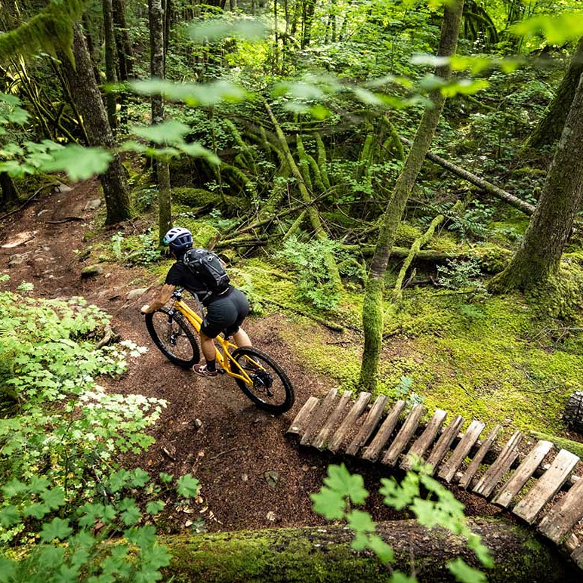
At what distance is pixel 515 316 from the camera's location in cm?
598

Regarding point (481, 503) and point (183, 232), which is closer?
point (481, 503)

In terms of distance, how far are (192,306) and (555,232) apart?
19.7ft

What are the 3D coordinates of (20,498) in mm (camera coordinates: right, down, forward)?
(-2043, 1571, 3039)

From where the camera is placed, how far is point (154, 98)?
7.21m

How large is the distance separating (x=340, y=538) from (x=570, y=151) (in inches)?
231

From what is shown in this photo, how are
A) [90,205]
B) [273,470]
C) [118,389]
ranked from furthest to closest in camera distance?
1. [90,205]
2. [118,389]
3. [273,470]

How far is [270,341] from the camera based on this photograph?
6.11 meters

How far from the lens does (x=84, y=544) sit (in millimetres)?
2132

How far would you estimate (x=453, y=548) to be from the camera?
121 inches

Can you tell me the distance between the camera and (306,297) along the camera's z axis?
699 centimetres

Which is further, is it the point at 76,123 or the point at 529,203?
the point at 76,123

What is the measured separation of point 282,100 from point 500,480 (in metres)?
7.70

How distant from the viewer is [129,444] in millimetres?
3377

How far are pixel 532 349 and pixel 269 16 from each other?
1651 cm

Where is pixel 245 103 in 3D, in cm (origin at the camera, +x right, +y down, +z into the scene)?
(-115, -474, 1015)

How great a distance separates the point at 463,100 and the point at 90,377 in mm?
11490

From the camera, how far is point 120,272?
27.0 ft

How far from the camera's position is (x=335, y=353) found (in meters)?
5.91

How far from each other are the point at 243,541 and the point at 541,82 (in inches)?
459

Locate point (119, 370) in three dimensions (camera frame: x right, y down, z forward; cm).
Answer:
(-168, 78, 392)

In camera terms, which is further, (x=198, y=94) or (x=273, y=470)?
(x=273, y=470)

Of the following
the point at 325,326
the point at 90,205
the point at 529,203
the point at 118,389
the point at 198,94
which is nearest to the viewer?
the point at 198,94
